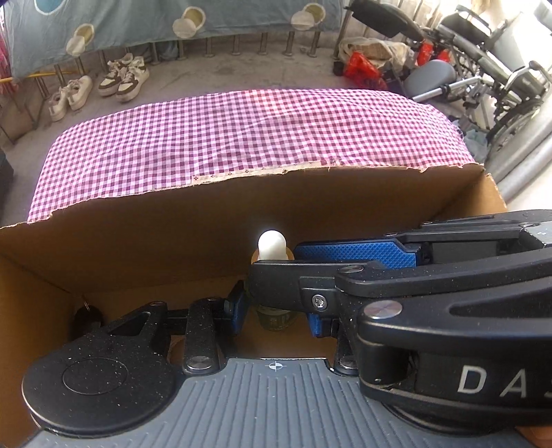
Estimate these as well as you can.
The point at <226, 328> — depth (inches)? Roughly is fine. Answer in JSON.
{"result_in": 4}

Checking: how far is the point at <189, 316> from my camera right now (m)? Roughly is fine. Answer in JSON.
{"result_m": 0.09}

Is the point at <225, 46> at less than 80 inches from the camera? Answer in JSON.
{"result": true}

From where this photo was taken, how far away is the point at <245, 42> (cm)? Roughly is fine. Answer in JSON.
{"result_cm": 109}

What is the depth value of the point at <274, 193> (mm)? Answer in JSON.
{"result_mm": 109}

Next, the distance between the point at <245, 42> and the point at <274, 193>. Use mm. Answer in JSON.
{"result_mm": 1378}

